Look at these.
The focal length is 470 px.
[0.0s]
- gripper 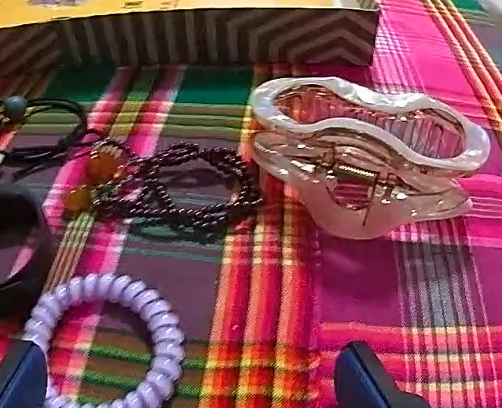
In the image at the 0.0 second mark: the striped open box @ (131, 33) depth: 23 centimeters
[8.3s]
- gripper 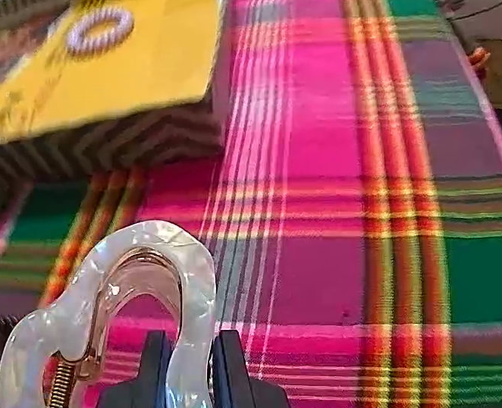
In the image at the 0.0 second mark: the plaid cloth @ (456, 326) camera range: 14 centimeters
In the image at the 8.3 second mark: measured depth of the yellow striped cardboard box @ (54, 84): 28 centimeters
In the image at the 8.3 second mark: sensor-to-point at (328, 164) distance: 20 centimeters
